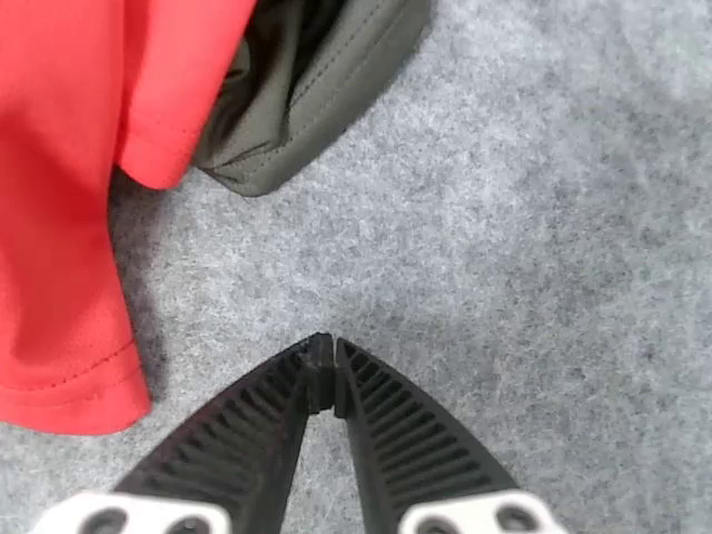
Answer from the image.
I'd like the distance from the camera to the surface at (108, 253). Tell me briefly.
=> 5.0 inches or so.
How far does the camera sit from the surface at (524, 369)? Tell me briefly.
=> Depth: 5.4 inches.
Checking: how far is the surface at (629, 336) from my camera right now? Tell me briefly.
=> Roughly 5.4 inches.
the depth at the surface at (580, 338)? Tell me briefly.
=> Looks like 5.4 inches.
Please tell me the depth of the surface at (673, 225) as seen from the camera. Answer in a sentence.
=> The surface at (673, 225) sits about 5.6 inches away.
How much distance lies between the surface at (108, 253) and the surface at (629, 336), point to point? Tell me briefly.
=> Roughly 5.5 inches.
